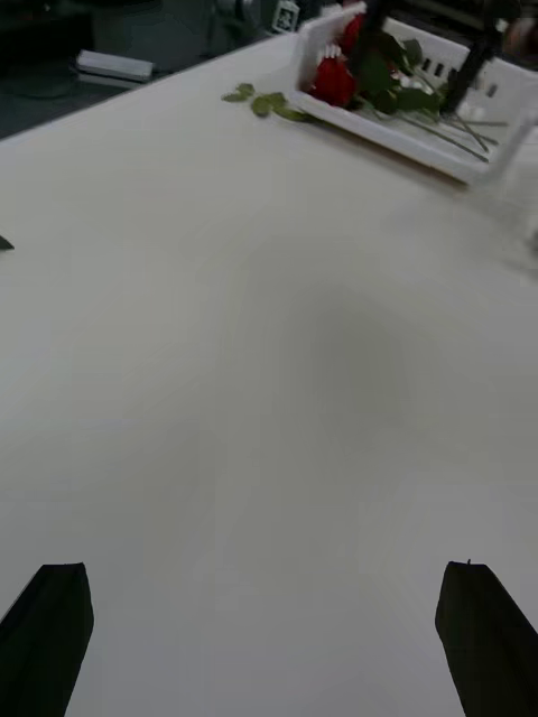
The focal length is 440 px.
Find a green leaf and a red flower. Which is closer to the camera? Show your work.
Green leaf: pixel (414, 50), depth ~ 78.4 cm
Red flower: pixel (333, 81), depth ~ 66.5 cm
Compare the depths: 66.5 < 78.4
Closer: red flower
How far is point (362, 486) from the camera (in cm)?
33.7
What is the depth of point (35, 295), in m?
0.395
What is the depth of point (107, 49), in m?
2.543
